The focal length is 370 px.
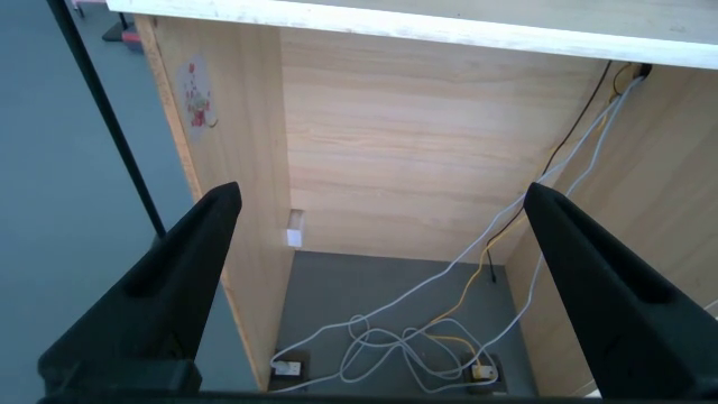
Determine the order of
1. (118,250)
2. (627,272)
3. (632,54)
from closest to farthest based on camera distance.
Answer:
1. (627,272)
2. (632,54)
3. (118,250)

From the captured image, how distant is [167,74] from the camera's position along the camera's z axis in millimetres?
323

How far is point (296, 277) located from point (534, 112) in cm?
80.3

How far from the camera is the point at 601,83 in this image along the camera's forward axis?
80.8cm

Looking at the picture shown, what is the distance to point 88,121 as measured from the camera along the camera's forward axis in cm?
140.2

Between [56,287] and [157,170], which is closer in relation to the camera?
[56,287]

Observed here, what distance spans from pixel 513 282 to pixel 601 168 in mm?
486

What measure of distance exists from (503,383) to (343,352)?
1.462ft

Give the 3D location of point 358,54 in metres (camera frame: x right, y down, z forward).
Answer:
(-0.001, -0.325, 0.786)

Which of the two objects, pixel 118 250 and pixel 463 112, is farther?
pixel 118 250

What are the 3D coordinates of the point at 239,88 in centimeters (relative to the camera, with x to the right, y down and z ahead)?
(-16.8, -17.2, 53.0)

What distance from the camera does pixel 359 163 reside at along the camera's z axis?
992 millimetres

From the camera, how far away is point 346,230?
3.906ft

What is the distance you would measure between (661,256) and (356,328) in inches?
29.20

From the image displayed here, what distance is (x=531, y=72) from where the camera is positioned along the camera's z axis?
806 mm

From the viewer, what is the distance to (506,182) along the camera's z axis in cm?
102.8

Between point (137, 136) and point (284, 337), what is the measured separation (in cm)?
94.8

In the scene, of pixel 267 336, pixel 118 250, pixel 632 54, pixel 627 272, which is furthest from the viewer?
pixel 118 250

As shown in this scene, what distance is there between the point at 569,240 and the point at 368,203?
3.250 feet

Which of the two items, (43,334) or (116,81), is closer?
(43,334)

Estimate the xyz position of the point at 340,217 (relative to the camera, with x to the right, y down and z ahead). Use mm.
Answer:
(-56, 20, 1146)

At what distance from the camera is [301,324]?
1.092 meters

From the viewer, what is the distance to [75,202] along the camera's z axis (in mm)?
1192
